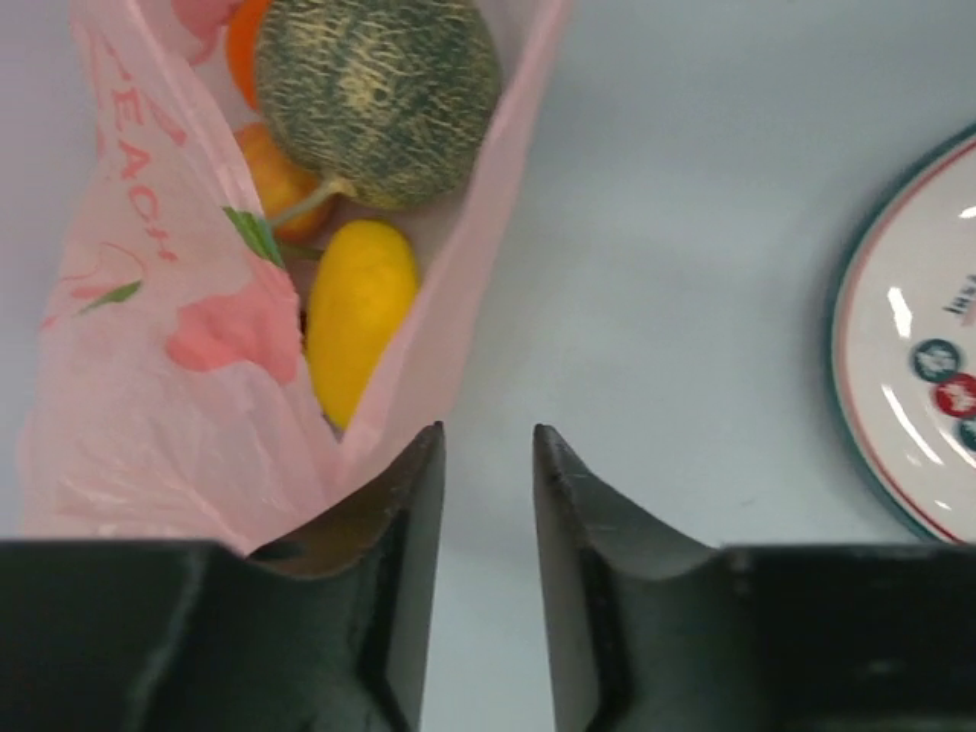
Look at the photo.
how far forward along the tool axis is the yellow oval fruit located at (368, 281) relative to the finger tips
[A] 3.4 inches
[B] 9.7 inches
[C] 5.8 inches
[C] 5.8 inches

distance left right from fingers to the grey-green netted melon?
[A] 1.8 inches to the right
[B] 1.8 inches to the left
[B] 1.8 inches to the left

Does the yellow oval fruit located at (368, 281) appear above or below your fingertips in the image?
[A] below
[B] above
[B] above

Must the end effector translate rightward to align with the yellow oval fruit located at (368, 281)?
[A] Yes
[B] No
[B] No

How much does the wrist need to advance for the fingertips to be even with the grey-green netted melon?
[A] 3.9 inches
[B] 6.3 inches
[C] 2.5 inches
[B] 6.3 inches

